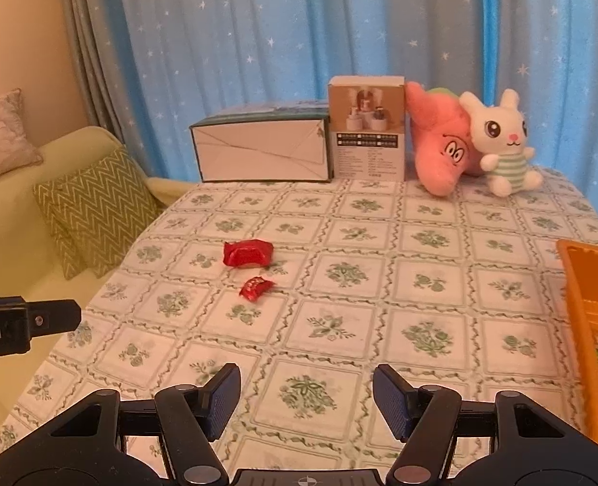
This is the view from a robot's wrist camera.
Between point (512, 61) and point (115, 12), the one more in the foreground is point (512, 61).
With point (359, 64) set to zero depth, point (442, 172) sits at -28.1 centimetres.
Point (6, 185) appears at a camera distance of 96.1 centimetres.
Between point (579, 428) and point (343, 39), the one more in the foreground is point (579, 428).
